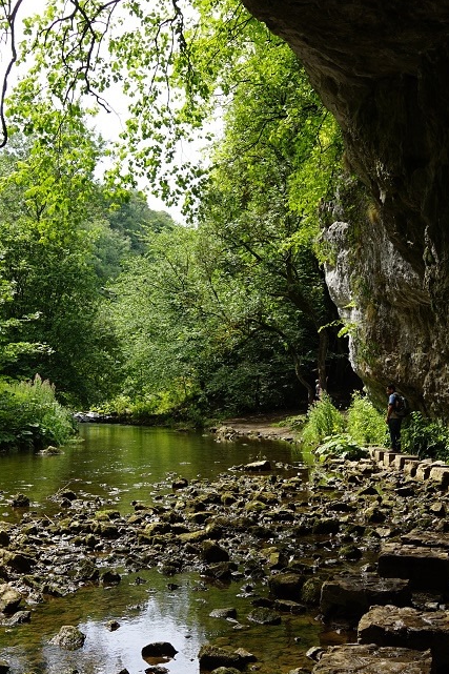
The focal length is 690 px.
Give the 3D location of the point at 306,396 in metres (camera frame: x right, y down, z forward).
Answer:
(3.68, 2.76, 31.64)

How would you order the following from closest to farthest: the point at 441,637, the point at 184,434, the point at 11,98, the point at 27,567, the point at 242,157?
the point at 441,637 < the point at 27,567 < the point at 11,98 < the point at 242,157 < the point at 184,434

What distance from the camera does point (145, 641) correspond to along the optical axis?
526 cm

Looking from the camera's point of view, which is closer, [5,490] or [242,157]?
[5,490]

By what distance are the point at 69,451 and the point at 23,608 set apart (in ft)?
49.8

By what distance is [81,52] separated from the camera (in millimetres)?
11400

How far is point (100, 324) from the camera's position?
39.0 meters

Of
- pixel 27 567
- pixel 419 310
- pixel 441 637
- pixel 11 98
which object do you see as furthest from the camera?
pixel 419 310

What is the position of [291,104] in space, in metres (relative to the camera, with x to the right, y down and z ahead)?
(1.40, -4.92, 15.49)

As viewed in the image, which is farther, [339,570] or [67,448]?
[67,448]

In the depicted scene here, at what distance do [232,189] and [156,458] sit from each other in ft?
33.1

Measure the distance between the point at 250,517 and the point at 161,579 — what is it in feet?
10.1

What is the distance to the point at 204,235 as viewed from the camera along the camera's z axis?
3068 centimetres

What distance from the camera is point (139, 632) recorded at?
5.46 metres

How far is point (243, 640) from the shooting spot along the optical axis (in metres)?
5.27

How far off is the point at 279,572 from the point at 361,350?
11.1 metres

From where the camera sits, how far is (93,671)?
15.3ft

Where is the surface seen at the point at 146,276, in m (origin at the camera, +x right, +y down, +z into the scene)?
(-4.09, -3.12, 36.39)

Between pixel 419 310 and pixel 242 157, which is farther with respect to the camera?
pixel 242 157

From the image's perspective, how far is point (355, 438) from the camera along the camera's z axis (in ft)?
60.5

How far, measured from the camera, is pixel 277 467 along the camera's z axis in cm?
1626

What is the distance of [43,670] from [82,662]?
0.30 meters

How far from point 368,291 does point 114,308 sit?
28.9 metres
